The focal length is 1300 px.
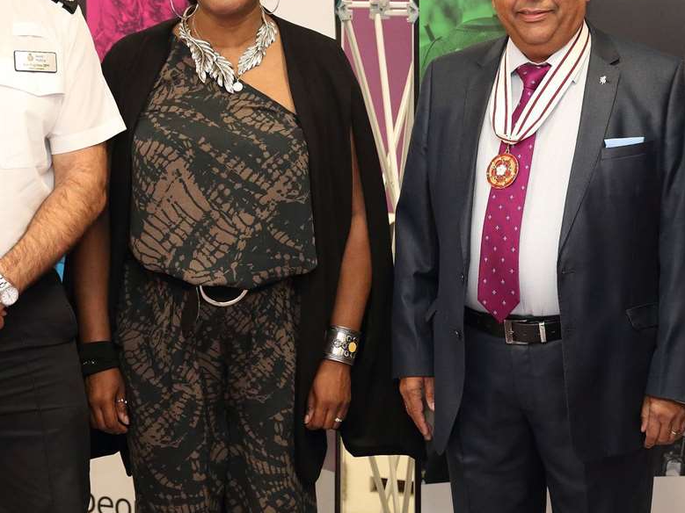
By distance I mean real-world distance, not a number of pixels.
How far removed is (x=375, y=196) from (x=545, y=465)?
70 centimetres

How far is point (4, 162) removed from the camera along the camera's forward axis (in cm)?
264

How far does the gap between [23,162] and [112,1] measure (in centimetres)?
95

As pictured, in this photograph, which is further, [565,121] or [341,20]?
[341,20]

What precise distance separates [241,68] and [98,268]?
538 mm

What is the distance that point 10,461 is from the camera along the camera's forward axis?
2.71 m

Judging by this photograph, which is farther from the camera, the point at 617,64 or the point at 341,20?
the point at 341,20

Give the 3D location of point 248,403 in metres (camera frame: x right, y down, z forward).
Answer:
(-0.20, 0.32, 2.82)

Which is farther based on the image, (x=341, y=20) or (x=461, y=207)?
(x=341, y=20)

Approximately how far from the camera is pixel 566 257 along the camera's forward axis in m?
2.58

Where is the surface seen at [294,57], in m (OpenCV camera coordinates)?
(-0.11, -0.44, 2.87)

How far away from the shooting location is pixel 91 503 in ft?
12.3

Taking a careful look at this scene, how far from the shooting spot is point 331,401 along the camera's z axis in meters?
2.89

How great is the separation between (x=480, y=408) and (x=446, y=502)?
2.03ft

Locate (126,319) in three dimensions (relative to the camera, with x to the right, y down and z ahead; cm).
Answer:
(-46, 13, 282)

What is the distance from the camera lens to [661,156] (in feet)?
8.63

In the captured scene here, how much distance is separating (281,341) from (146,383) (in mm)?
302

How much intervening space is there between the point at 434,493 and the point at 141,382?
0.89 meters

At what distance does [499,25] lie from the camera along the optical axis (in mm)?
3144

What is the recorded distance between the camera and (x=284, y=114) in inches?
111

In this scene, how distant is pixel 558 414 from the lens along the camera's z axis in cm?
265
